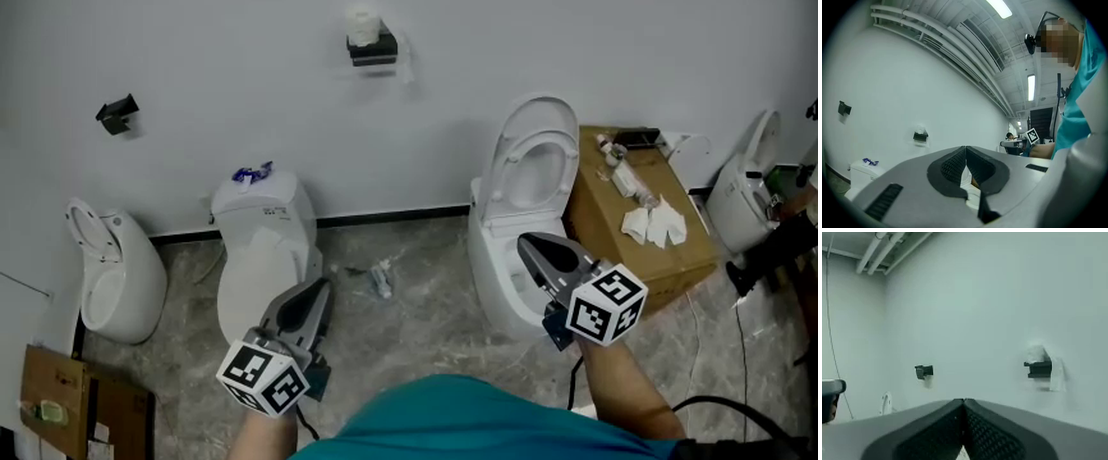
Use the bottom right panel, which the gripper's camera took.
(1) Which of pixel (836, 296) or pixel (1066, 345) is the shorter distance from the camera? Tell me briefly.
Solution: Pixel (1066, 345) is closer to the camera.
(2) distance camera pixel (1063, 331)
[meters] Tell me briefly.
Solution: Roughly 0.800 meters from the viewpoint.
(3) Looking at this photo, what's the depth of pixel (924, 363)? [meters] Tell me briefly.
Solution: I'd estimate 1.672 meters.
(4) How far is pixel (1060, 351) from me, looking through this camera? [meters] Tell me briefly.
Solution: It's about 0.822 meters away.
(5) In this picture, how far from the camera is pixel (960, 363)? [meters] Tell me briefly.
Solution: Its depth is about 1.332 meters.
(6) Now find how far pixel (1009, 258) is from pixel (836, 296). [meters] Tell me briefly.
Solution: About 2.289 meters.
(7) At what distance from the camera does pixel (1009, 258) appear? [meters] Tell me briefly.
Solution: 0.974 meters or so.
